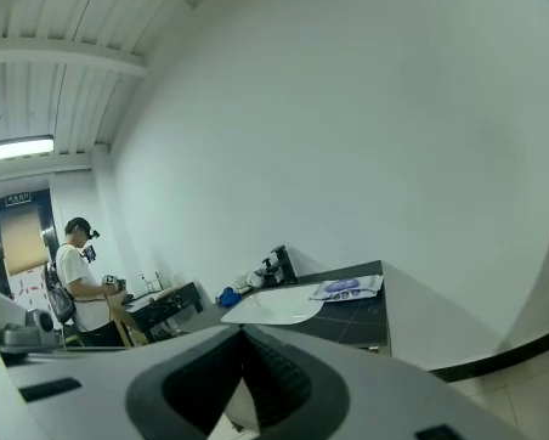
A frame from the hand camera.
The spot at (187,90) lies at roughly four feet from the camera.
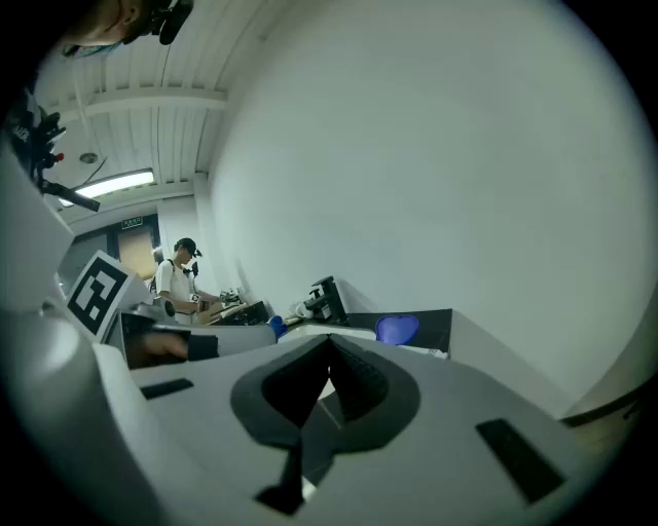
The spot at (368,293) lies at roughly two feet from the camera.
